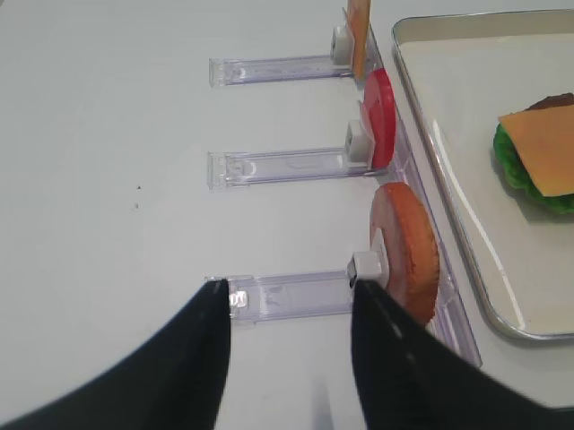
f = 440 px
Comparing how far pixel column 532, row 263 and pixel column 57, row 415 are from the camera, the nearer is pixel column 57, row 415.
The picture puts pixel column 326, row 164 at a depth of 40 cm.
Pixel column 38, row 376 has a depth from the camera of 30 cm.
